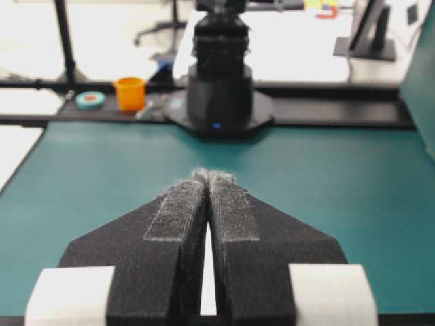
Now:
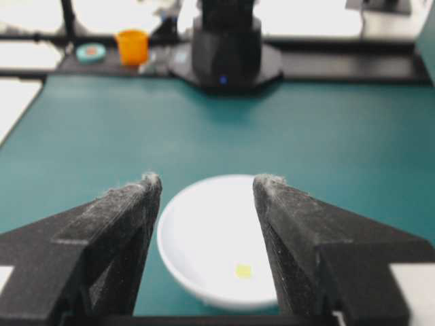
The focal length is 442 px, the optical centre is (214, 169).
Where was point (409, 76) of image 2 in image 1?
[393, 120]
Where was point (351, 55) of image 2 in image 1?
[338, 100]
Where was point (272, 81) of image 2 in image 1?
[263, 126]
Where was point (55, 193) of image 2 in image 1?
[54, 236]
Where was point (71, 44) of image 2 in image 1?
[71, 91]
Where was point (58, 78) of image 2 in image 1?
[58, 123]
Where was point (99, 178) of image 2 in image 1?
[97, 221]
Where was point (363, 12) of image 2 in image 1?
[350, 58]
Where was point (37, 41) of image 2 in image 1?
[38, 88]
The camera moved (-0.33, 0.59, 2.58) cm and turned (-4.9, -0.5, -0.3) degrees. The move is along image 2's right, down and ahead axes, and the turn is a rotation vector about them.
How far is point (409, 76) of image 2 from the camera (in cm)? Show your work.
In image 1: (393, 120)
Lens distortion: small
Without the rotation = (393, 120) rotated by (4.9, 0.5, 0.3) degrees = (400, 82)
Disparity in x = 400 - 409 = -9 px, too small to triangulate
Depth ≈ 78.9 cm
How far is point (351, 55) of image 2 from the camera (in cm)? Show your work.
In image 1: (338, 100)
Lens distortion: small
Without the rotation = (338, 100) rotated by (4.9, 0.5, 0.3) degrees = (345, 61)
Disparity in x = 345 - 351 = -6 px, too small to triangulate
Depth ≈ 86.9 cm
